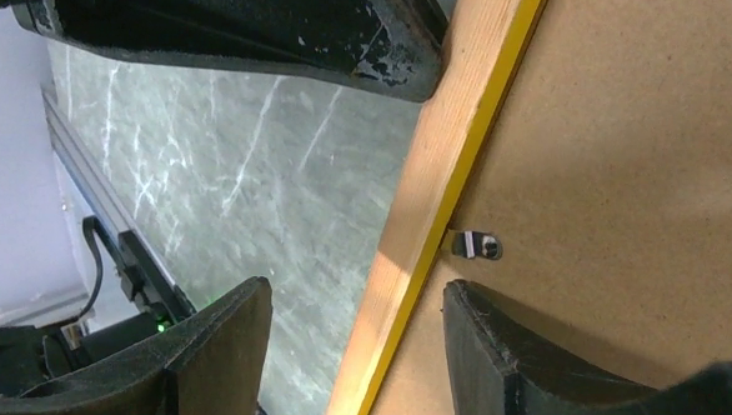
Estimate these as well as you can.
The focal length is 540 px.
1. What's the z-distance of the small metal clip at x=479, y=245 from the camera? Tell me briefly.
Around 5.5in.
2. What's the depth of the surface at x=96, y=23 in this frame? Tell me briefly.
Its depth is about 4.6in.
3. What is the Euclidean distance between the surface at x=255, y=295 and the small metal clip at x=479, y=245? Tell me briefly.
I get 2.3in.
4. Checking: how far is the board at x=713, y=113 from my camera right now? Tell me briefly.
Depth: 3.6in.
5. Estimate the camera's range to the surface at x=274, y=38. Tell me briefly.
4.6in from the camera.
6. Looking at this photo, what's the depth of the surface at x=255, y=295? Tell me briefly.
It's roughly 5.0in from the lens.
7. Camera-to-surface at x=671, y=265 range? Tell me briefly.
Estimated at 4.1in.
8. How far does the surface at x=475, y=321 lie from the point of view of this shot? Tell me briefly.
That's 4.1in.
